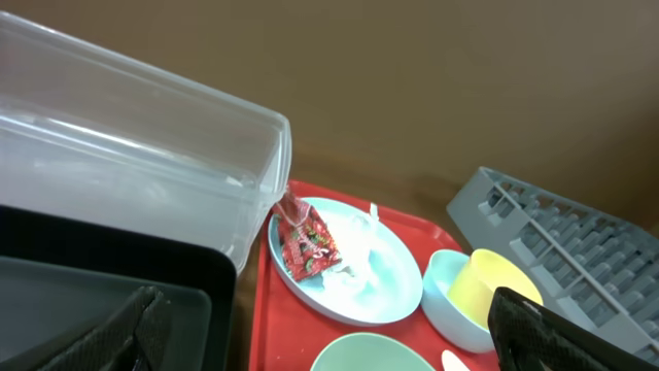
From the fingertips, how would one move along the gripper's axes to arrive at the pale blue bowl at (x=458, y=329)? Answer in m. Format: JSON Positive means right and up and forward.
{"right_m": 0.128, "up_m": -0.200, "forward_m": 0.164}
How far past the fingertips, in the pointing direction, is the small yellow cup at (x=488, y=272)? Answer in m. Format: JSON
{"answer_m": 0.196}
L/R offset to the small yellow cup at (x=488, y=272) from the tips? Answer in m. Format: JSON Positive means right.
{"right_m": 0.162}
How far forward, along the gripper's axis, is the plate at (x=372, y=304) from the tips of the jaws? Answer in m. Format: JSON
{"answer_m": 0.185}
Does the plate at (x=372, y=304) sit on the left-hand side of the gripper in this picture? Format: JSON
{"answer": false}
